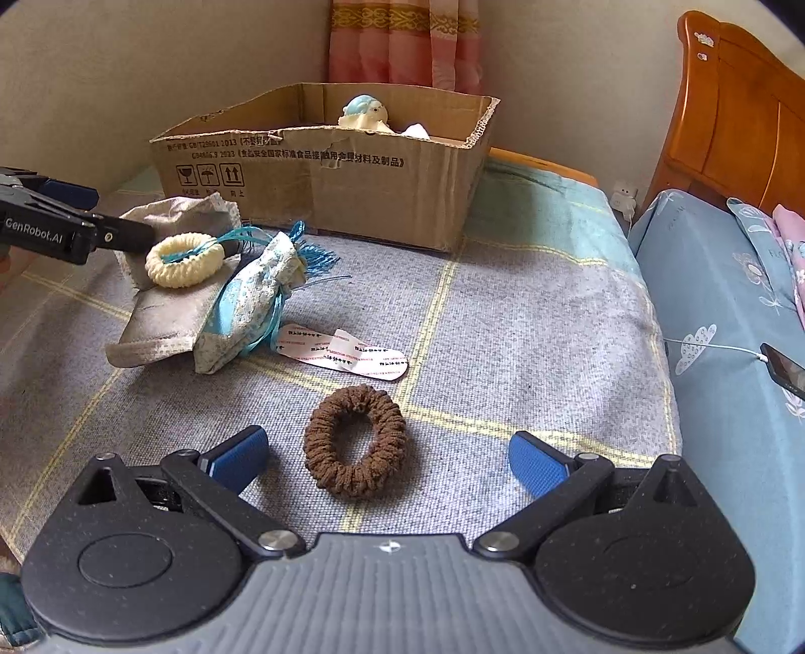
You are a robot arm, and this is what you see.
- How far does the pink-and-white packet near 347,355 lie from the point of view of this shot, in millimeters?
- Approx. 181 millimeters.
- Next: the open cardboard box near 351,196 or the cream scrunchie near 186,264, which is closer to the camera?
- The cream scrunchie.
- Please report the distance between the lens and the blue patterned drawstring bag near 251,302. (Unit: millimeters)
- Approx. 162 millimeters.
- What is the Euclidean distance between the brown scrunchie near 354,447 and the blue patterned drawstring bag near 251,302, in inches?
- Approx. 3 inches.
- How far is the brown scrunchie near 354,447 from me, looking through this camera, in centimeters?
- Approx. 15 centimeters.
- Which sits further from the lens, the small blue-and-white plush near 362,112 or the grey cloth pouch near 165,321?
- The small blue-and-white plush.
